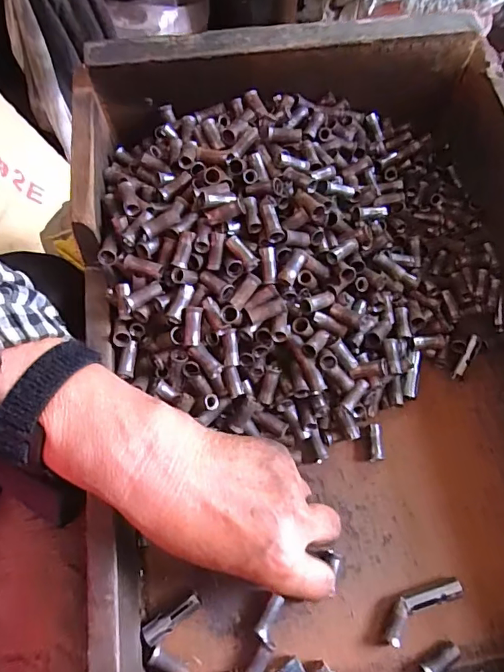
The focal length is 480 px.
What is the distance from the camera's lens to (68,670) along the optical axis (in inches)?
11.41

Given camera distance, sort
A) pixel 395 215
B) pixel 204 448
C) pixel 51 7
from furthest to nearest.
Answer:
pixel 51 7 > pixel 395 215 > pixel 204 448

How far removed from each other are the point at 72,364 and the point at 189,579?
159 millimetres

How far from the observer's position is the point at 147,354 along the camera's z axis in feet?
1.073

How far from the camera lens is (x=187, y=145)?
34.2cm

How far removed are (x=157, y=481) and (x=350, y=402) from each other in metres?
0.139

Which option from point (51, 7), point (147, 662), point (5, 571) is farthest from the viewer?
point (51, 7)

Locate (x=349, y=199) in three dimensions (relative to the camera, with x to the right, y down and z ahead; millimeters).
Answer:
(74, -102, 348)

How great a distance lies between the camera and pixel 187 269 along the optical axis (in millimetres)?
316

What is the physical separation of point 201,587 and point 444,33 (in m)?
0.431

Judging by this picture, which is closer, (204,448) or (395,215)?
(204,448)

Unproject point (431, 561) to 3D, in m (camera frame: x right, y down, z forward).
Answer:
(0.121, 0.150, 0.321)

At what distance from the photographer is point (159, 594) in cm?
31.4

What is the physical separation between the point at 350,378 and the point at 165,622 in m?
0.190

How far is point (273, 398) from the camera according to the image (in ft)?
1.077

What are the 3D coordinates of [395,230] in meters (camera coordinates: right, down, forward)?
(0.115, -0.084, 0.370)

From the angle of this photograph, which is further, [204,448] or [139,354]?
[139,354]

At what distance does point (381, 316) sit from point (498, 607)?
20.3 cm

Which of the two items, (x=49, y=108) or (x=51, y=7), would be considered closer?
(x=51, y=7)

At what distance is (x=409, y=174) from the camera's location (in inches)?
15.65

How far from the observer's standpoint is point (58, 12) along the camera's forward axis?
2.267ft

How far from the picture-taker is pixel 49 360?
0.884 feet

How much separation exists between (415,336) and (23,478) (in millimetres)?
278
